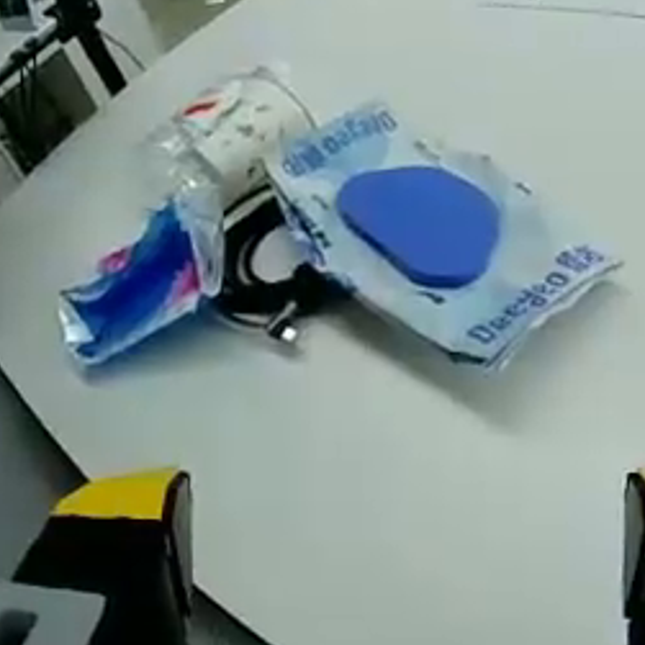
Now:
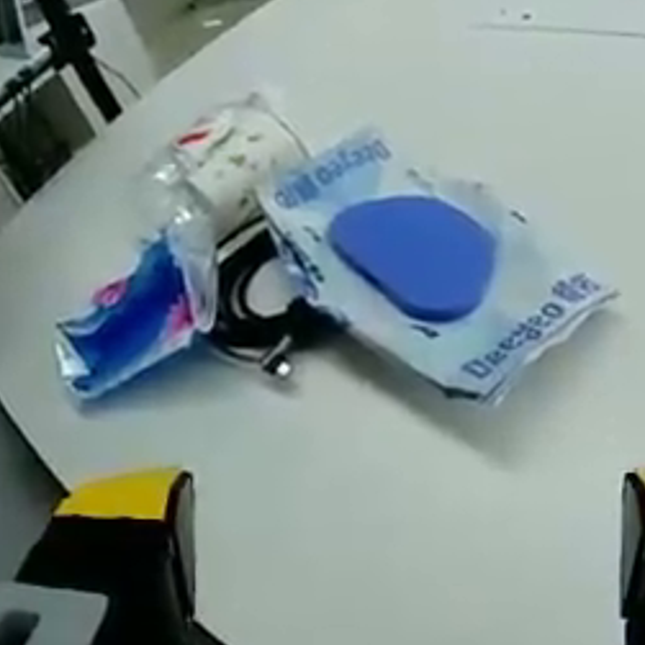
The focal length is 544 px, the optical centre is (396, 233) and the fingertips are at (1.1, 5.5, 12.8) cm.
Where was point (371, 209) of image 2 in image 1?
[377, 178]
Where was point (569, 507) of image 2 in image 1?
[571, 475]
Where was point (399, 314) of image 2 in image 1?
[405, 281]
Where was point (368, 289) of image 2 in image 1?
[374, 255]
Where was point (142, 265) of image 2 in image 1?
[149, 232]
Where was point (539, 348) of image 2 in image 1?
[543, 315]
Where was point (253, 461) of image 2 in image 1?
[257, 428]
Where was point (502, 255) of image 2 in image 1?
[506, 225]
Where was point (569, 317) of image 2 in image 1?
[573, 286]
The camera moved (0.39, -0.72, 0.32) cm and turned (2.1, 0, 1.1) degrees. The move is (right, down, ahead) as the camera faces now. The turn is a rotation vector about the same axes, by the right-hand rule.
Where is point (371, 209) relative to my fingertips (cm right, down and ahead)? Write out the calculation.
Match in image 1: (377, 178)
Lens distortion: small
Without the rotation = (377, 178) rotated by (-2.1, 0, -1.1) degrees = (376, 198)
Parallax in y = 198 - 209 = -11 px
Pixels from centre = 198 - 233 = -35 px
Depth = (focal length * move down - pixels from centre * move ahead) / parallax = (544 * (-0.72) - (-35) * 0.32) / (-11) = (-391.68 - (-11.2)) / (-11) = -380.48 / (-11) = 34.6 cm
Right of the camera = (x - centre x) * depth / focal length = (371 - 396) * 34.6 / 544 = -1.6 cm
Down from the camera = (y - centre y) * depth / focal length = (209 - 233) * 34.6 / 544 = -1.5 cm
Offset = (right, down, depth) - fingertips = (-1.6, -1.5, 34.6) - (1.1, 5.5, 12.8) = (-2.7, -7.0, 21.8) cm
Is that point where the fingertips would close? no
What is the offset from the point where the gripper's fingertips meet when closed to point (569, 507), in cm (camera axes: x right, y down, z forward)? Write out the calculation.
Match in image 1: (571, 475)
Lens distortion: too large to triangulate
Estimated depth ~ 20.4 cm
Right of the camera ~ 7.4 cm
Down from the camera ~ 11.8 cm
Offset = (right, down, depth) - fingertips = (7.4, 11.8, 20.4) - (1.1, 5.5, 12.8) = (6.3, 6.3, 7.6) cm
Is that point where the fingertips would close? no
